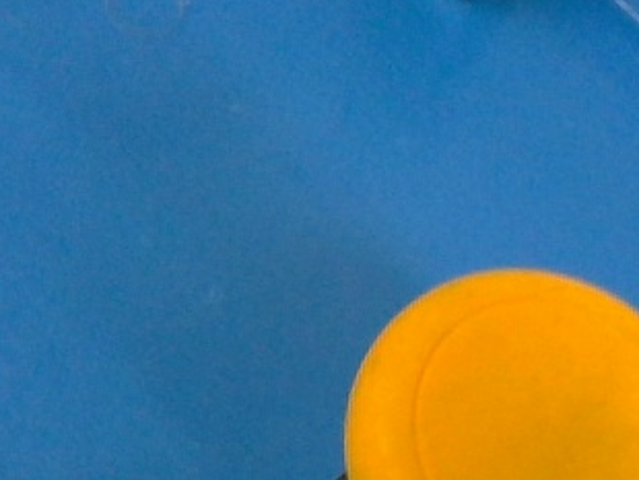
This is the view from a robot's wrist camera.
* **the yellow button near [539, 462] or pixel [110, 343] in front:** yellow button near [539, 462]
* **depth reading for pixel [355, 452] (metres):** 0.074
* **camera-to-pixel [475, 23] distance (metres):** 0.213
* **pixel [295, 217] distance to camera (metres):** 0.174
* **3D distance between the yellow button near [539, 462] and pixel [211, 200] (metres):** 0.112
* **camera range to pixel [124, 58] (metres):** 0.188
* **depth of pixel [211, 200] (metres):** 0.173
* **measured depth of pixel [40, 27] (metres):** 0.189
